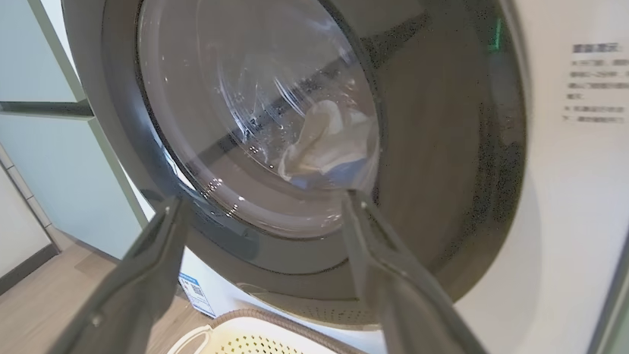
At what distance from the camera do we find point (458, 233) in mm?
269

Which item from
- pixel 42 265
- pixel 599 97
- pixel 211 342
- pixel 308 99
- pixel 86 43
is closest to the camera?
pixel 599 97

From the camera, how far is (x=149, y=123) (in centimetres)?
44.2

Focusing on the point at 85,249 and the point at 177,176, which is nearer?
the point at 177,176

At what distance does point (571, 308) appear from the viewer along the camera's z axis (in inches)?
11.89

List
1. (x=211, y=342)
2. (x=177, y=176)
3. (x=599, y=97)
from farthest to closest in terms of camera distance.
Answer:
(x=211, y=342) → (x=177, y=176) → (x=599, y=97)

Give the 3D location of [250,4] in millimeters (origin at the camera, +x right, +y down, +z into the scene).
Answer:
(-53, -143, 299)

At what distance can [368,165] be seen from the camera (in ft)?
1.061

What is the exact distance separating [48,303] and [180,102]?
77.4cm

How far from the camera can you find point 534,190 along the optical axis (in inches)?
10.29

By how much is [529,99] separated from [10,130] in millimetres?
957

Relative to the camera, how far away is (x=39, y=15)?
0.447 m

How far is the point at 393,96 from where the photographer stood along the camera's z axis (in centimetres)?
24.7

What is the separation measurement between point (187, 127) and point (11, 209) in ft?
2.844

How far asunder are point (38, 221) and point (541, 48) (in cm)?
124.1

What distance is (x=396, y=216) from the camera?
0.298 m

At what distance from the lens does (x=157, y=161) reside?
45.8cm

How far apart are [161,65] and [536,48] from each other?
348 mm

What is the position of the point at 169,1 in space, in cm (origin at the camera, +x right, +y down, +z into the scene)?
(-14.0, -17.0, 33.8)

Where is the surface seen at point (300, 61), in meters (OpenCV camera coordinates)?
(-0.011, -0.095, 0.305)

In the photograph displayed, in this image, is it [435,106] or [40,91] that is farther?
[40,91]

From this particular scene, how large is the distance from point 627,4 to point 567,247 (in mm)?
159
